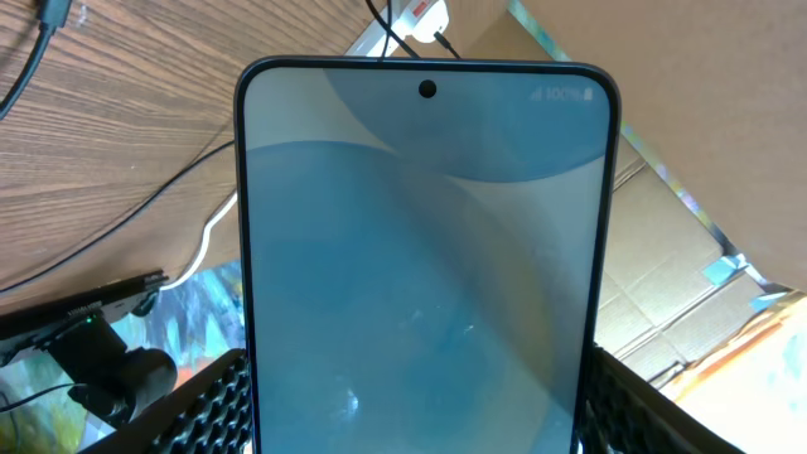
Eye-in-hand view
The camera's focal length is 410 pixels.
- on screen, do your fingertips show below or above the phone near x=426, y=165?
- below
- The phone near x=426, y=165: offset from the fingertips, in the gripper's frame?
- right 0.2 in, up 1.9 in and forward 0.2 in
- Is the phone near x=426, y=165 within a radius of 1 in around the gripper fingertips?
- no
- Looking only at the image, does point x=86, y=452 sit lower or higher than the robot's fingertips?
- lower
